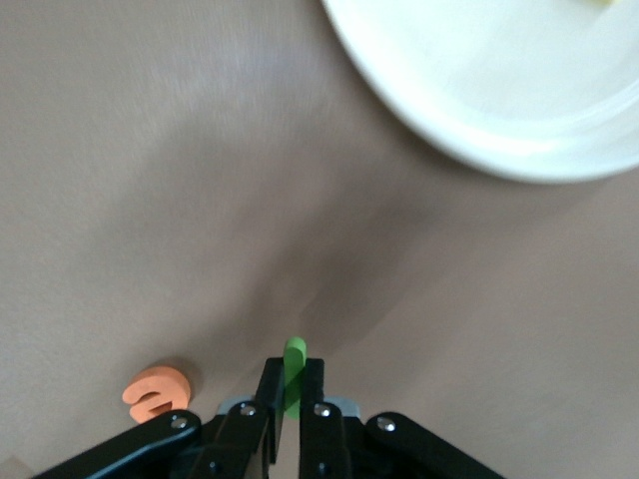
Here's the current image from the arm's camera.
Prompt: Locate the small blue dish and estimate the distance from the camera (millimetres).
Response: No small blue dish in view

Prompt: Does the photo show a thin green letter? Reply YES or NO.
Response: YES

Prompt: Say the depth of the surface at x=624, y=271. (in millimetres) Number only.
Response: 188

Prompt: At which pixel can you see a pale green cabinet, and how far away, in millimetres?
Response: No pale green cabinet visible

